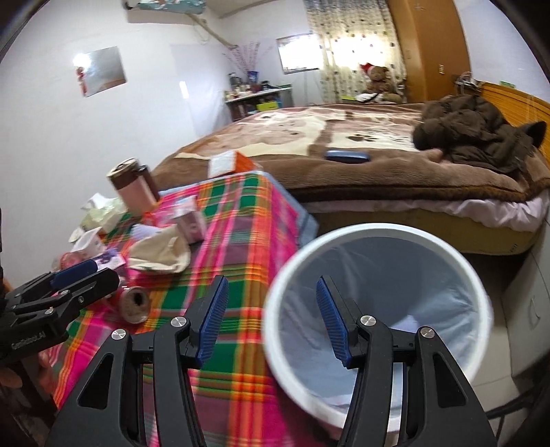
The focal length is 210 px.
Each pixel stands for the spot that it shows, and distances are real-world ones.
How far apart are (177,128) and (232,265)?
6.122ft

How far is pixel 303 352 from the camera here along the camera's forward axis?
0.212 meters

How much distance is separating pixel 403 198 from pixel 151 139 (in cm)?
174.2

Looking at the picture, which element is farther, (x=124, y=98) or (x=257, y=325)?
(x=124, y=98)

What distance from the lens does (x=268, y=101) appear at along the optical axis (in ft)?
7.147

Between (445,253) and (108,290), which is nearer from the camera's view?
(108,290)

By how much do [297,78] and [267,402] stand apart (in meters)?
2.836

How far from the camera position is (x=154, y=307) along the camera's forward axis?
0.226 m

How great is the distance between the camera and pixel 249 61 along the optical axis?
82.91 inches

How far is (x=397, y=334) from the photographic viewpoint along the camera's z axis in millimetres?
65

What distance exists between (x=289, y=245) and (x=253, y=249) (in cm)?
12.2

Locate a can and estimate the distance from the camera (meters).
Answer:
(132,303), 0.198 meters

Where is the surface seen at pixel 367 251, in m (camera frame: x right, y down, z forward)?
(0.131, 0.030, 0.263)

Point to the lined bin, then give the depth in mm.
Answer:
(374, 234), 251 mm

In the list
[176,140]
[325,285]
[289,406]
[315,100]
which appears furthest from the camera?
[315,100]

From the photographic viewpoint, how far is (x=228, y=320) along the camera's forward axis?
0.648ft

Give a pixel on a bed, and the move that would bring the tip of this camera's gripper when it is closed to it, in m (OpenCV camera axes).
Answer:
[343,137], offset (0.309, -0.420, 0.665)

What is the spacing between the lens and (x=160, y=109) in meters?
1.422

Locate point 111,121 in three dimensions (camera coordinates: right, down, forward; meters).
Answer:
(-1.126, -0.763, 1.048)

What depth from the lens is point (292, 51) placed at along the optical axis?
6.270 ft
